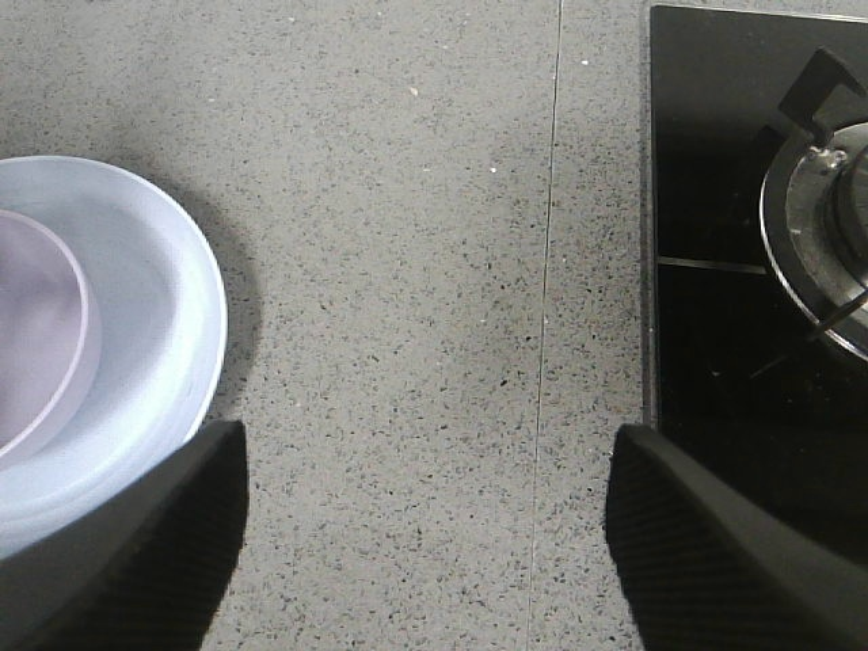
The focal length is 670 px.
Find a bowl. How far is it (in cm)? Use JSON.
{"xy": [49, 315], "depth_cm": 35.3}
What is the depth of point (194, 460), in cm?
9.8
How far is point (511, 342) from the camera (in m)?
0.365
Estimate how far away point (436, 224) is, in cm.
39.6
